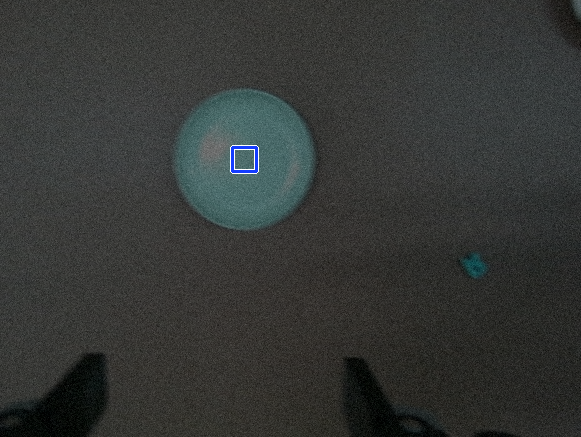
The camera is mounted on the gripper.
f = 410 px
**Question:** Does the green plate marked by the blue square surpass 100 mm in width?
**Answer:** yep

